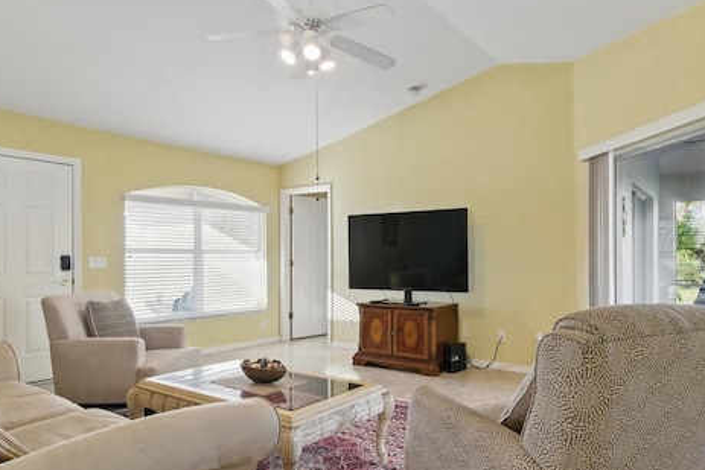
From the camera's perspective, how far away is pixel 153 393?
264 centimetres

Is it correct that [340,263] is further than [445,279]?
Yes

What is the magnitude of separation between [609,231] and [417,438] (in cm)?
297

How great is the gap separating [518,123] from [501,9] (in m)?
1.38

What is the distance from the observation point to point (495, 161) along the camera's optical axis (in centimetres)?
480

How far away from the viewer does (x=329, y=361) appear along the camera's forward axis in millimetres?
5371

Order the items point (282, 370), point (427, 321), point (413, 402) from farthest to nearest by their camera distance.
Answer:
point (427, 321), point (282, 370), point (413, 402)

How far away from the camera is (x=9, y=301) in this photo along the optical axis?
4.51 meters

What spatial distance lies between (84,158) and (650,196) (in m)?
5.10

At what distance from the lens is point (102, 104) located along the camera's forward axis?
4577 mm

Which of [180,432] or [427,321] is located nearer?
[180,432]

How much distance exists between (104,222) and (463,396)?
3870 millimetres

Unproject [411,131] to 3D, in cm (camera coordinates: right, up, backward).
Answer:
(68, 116, -546)

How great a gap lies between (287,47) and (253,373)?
6.23ft

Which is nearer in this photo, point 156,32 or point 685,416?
point 685,416

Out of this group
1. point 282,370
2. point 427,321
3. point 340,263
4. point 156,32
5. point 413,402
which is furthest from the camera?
point 340,263

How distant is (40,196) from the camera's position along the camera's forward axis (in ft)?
15.5

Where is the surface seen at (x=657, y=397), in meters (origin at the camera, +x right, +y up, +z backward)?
(0.79, -0.42, -1.17)

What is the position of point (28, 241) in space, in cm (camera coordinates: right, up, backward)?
(-285, -7, -464)

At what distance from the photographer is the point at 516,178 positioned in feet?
15.3

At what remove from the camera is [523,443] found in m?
1.27

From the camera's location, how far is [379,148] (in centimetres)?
572

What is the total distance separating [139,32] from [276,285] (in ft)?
12.0
